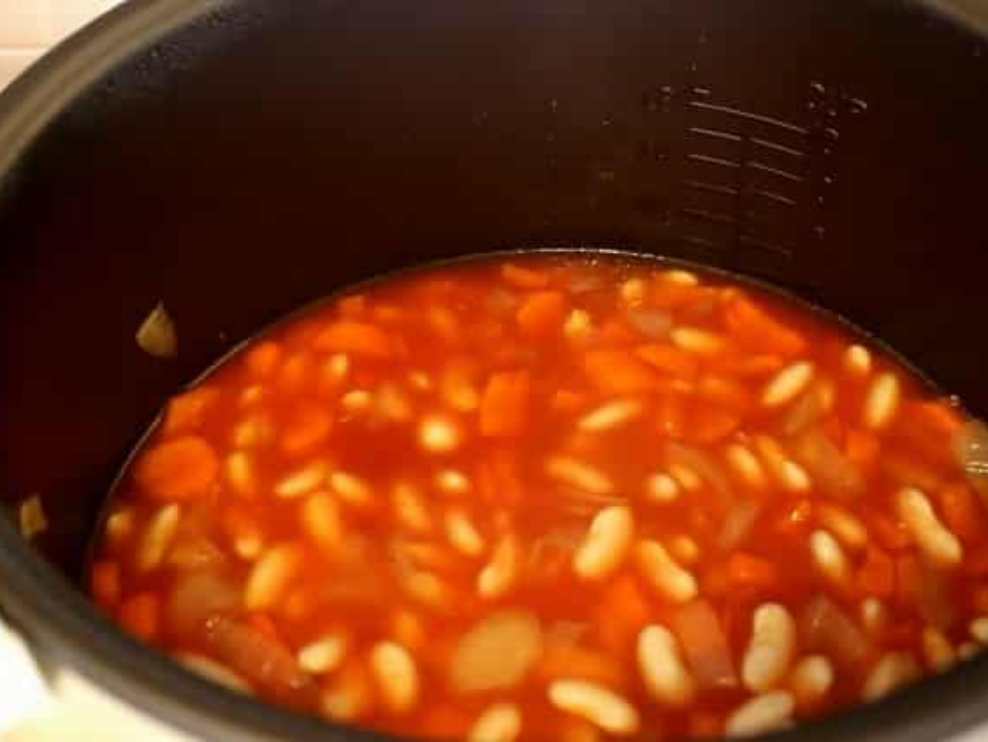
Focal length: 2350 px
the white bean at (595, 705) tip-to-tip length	1.7 cm
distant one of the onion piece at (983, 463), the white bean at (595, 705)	The onion piece
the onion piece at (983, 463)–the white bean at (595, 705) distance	10.9 cm
